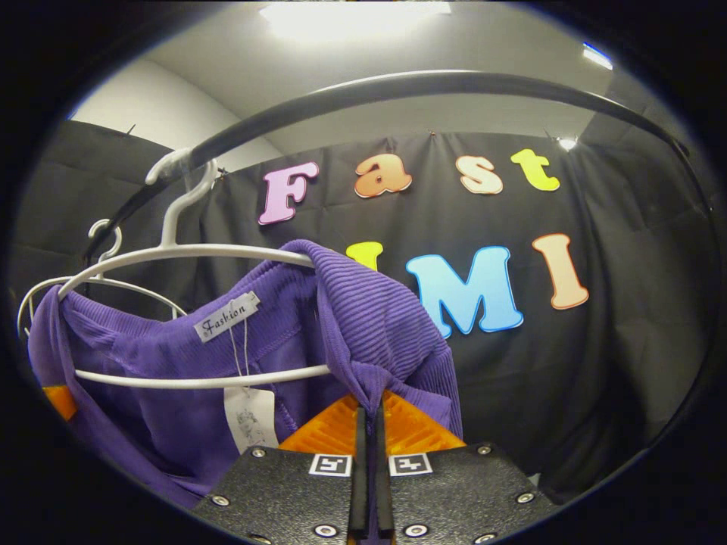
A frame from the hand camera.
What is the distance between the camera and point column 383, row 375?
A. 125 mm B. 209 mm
A
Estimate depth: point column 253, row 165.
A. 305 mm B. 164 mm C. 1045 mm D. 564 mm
C
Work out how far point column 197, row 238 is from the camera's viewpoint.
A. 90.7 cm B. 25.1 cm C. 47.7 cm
A
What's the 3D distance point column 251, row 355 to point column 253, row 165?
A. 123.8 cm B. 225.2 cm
A
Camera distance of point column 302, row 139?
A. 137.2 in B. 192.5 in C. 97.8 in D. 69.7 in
C
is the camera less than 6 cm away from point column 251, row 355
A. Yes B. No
B
